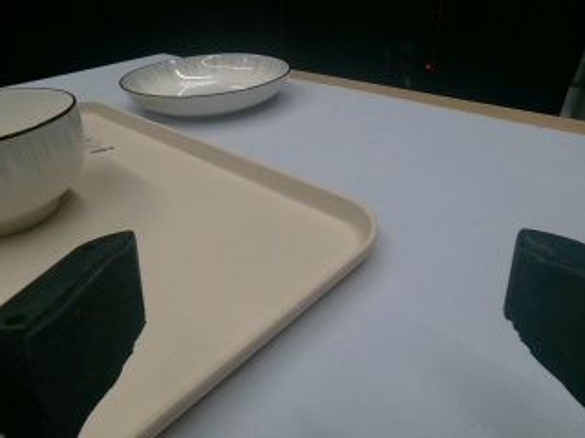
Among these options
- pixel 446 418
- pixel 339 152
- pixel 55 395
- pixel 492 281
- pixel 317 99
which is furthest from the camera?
pixel 317 99

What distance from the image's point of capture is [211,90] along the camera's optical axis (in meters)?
0.454

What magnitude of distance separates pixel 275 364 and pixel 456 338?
0.242 ft

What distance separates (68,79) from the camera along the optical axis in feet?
1.687

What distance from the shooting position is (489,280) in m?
0.188

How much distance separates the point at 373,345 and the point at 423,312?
0.029 meters

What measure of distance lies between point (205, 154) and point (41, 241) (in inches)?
4.95

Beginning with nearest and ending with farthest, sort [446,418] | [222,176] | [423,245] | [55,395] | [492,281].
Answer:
[55,395]
[446,418]
[492,281]
[423,245]
[222,176]

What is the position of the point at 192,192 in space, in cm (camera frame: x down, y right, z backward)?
(-1.7, -6.6, -26.0)

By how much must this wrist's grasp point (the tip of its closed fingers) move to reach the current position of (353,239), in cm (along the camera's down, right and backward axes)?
(0.3, 2.5, -9.8)

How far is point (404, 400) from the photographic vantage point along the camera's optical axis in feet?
0.457

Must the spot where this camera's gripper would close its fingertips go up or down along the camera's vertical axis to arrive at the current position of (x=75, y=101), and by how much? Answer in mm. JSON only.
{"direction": "up", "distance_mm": 78}

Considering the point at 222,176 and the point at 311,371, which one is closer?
the point at 311,371

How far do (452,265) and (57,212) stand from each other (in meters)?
0.234

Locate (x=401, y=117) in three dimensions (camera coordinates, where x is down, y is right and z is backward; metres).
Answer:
(-0.093, 0.099, -0.364)

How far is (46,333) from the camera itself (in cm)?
5.5

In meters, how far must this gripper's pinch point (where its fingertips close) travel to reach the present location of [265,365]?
0.065

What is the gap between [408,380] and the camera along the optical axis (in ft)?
0.479

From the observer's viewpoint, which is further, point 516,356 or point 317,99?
point 317,99

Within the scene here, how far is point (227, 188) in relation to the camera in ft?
0.862

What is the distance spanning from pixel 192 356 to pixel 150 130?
0.246 m

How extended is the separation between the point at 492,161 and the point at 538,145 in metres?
0.052

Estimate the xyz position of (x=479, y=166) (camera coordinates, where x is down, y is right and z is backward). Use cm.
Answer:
(-3.7, 13.1, -28.0)

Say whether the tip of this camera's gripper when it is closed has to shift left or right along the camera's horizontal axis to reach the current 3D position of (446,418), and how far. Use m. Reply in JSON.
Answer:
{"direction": "right", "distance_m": 0.045}

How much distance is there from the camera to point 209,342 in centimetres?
16.0

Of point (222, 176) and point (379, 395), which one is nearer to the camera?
point (379, 395)

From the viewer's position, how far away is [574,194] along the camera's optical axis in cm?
24.4
